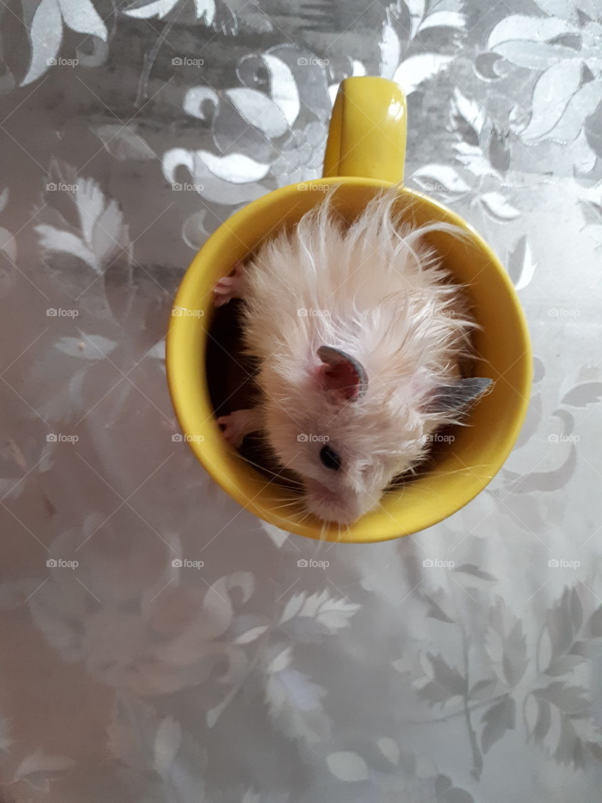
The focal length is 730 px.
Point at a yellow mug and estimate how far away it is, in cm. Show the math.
Pixel: (468, 260)
Edge pixels: (343, 83), (381, 539)
Apparent size = sqrt((381 - 343)^2 + (539 - 83)^2) = 458 px
Actual size: about 11.7 cm
Depth = focal length * actual size / apparent size = 730 * 11.7 / 458 = 18.6 cm
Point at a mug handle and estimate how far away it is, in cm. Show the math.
Pixel: (367, 130)
Edge pixels: (363, 177), (372, 77)
Apparent size = sqrt((372 - 363)^2 + (177 - 77)^2) = 100 px
Actual size: about 2.5 cm
Depth = focal length * actual size / apparent size = 730 * 2.5 / 100 = 18.2 cm
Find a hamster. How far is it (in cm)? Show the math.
Pixel: (351, 351)
Edge pixels: (332, 192), (348, 522)
Apparent size = sqrt((348 - 332)^2 + (522 - 192)^2) = 330 px
Actual size: about 8.9 cm
Depth = focal length * actual size / apparent size = 730 * 8.9 / 330 = 19.7 cm
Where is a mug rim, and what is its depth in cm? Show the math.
Pixel: (229, 481)
Edge pixels: (178, 292), (512, 446)
Apparent size = sqrt((512 - 178)^2 + (446 - 292)^2) = 368 px
Actual size: about 9.2 cm
Depth = focal length * actual size / apparent size = 730 * 9.2 / 368 = 18.2 cm
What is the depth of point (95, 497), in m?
0.247
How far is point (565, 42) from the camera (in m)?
0.261
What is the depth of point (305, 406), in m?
0.195
